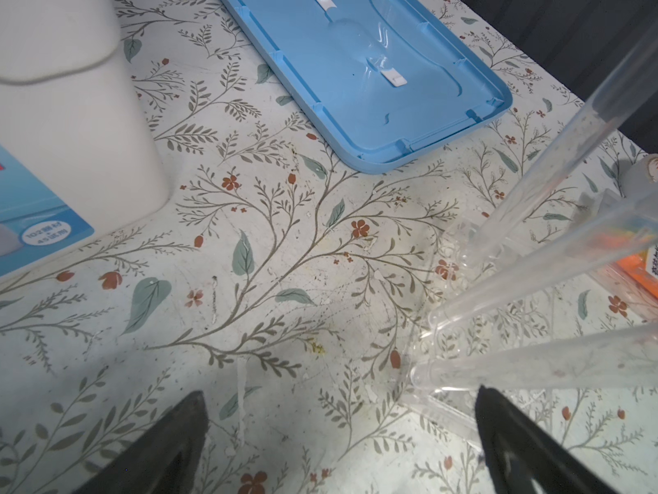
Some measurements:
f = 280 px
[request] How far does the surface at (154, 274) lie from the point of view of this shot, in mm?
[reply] About 181 millimetres.
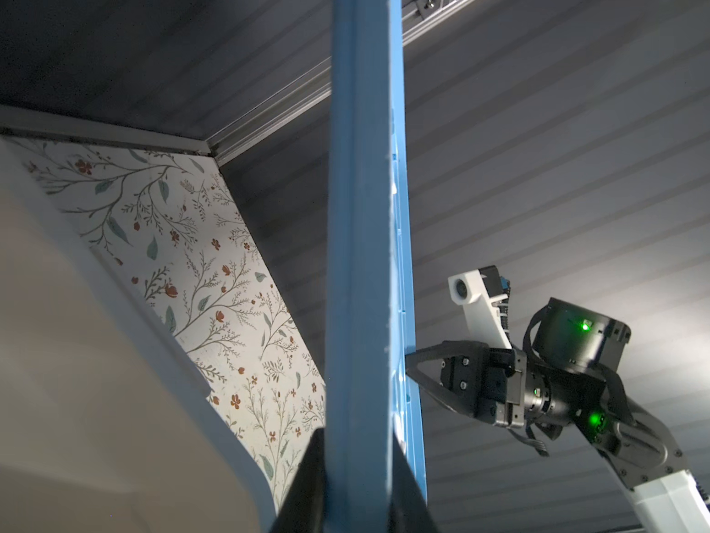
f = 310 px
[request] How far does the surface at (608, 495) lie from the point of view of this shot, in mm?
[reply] About 623 millimetres.
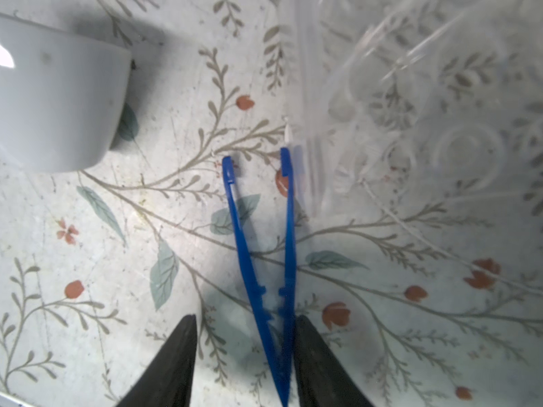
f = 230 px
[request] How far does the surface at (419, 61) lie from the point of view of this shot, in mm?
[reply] About 84 millimetres.
